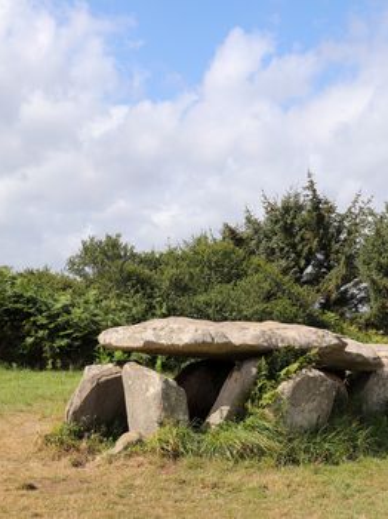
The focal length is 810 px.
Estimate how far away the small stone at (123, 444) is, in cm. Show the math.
Opposite edges: (107, 453), (140, 433)
Physical size ~ 40.3 cm
Size in the image = sqrt((140 - 107)**2 + (453 - 433)**2) = 39 px
Depth = focal length * physical size / size in the image = 810 * 40.3 / 39 = 837.0 cm
